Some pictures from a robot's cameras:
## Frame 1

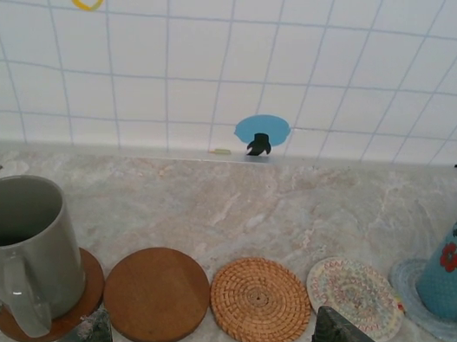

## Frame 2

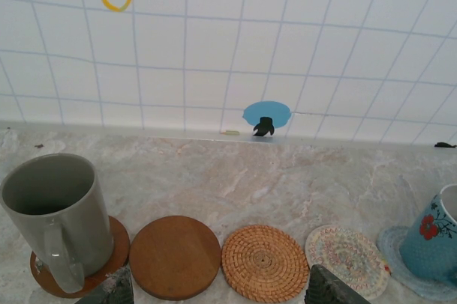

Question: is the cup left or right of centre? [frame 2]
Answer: right

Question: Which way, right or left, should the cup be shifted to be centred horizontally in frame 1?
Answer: right

